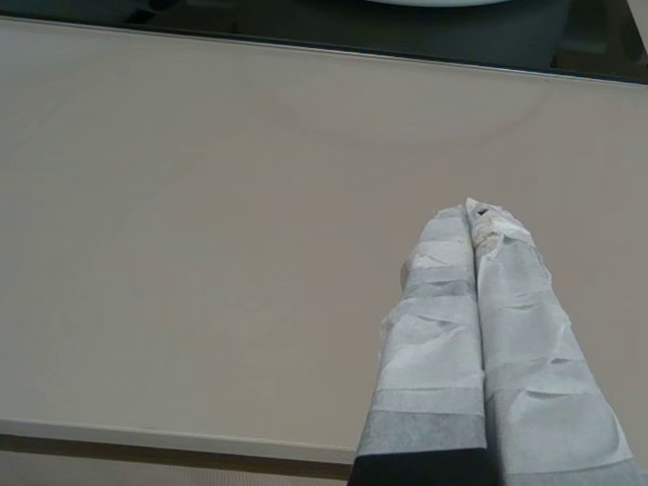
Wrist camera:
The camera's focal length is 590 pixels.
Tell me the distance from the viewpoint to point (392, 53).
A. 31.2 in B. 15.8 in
B. 15.8 in
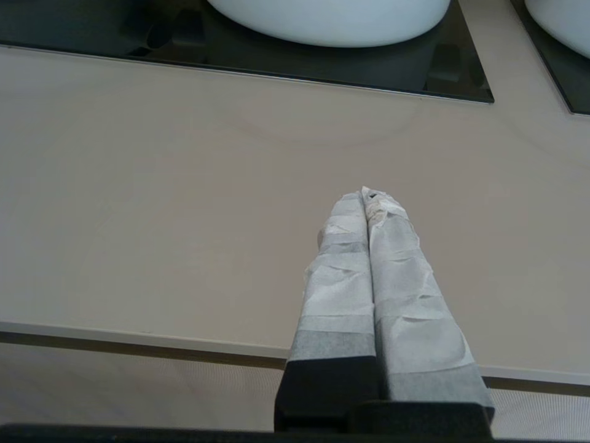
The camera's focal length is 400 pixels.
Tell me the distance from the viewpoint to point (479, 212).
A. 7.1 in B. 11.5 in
B. 11.5 in
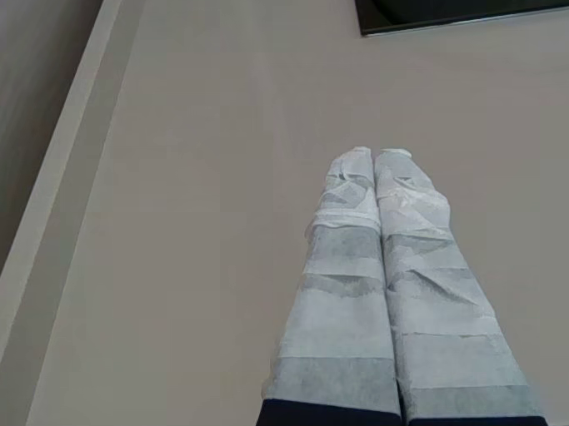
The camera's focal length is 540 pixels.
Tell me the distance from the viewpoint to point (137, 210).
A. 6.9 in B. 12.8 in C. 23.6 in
B. 12.8 in
